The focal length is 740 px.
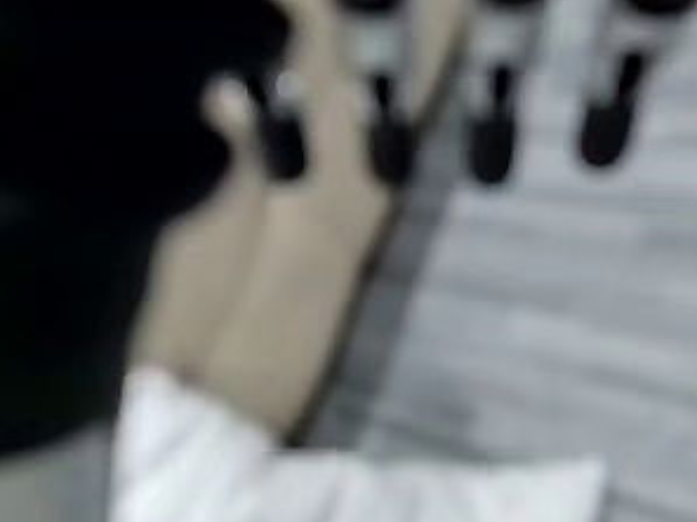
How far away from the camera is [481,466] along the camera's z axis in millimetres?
659

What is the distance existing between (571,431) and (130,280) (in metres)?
0.620

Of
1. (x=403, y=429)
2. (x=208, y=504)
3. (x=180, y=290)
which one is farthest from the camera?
(x=403, y=429)

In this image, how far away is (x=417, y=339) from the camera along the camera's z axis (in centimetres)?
74.8

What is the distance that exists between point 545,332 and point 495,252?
0.104 meters

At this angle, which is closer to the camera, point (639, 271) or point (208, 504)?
point (208, 504)

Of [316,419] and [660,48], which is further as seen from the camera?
[316,419]

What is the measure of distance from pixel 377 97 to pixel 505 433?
1.837 ft

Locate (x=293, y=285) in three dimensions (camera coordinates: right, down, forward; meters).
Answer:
(-0.045, 0.022, 0.641)

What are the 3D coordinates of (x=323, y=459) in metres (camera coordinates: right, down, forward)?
(-0.018, 0.147, 0.550)

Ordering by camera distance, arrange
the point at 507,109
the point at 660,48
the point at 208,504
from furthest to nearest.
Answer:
the point at 208,504
the point at 507,109
the point at 660,48

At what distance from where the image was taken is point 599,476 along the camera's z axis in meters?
0.586

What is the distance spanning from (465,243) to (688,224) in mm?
223

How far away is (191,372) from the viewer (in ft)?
1.847

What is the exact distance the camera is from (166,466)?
496 mm

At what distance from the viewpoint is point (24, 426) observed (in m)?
0.066

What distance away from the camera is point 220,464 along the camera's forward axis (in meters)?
0.502

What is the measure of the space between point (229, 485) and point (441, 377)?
282 mm

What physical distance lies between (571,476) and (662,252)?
228 mm

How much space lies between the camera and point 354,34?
142 mm

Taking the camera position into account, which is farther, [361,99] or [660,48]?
[361,99]

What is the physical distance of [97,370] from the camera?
69 millimetres

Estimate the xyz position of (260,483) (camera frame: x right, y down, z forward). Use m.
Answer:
(-0.058, 0.149, 0.503)
